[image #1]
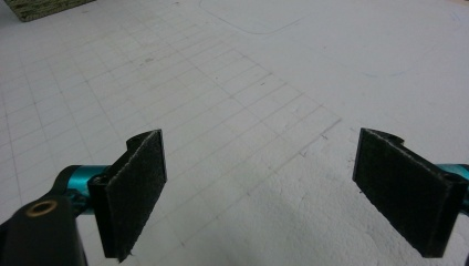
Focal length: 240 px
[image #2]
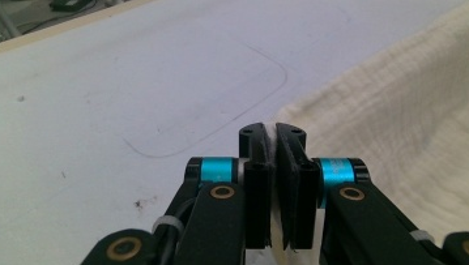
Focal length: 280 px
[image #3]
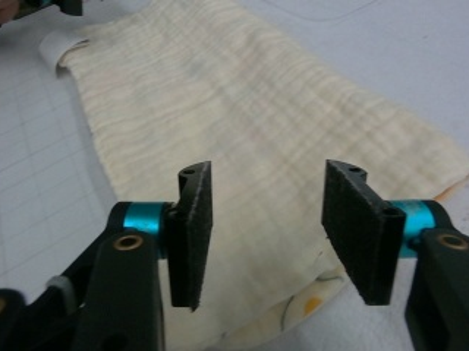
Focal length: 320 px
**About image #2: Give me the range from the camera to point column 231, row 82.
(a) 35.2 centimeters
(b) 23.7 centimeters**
(b)

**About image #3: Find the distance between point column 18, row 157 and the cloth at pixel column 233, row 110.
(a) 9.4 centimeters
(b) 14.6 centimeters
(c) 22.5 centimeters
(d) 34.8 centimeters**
(b)

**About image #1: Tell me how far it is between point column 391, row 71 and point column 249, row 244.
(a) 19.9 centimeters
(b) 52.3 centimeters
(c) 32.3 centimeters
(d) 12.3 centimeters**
(a)

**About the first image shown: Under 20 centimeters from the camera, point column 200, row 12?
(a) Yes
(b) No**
(b)

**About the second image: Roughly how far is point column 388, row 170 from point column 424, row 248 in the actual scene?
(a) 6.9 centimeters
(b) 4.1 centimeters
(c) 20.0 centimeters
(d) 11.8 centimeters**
(d)

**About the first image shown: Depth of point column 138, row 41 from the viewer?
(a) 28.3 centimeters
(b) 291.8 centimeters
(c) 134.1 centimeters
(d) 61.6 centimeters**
(a)

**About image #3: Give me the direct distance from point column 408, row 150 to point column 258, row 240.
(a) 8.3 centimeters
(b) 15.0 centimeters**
(a)

